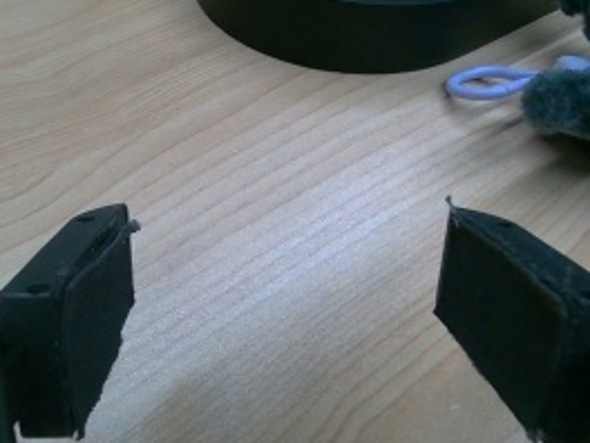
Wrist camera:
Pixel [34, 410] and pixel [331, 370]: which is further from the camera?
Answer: pixel [331, 370]
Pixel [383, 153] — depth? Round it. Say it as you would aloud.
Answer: seventeen centimetres
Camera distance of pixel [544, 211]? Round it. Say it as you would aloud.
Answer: seventeen centimetres
